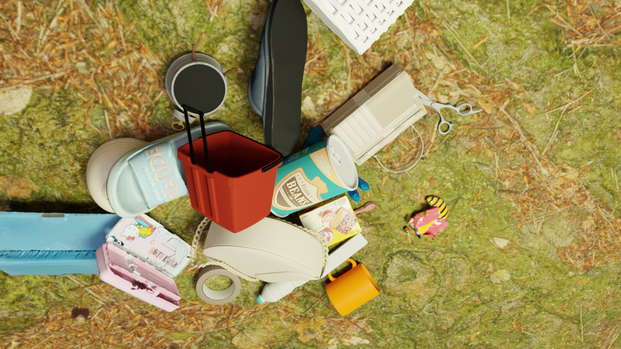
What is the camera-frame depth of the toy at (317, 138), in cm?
85.0
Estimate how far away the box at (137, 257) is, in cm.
82.0
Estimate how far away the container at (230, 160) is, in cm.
69.7
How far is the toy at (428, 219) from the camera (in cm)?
96.8
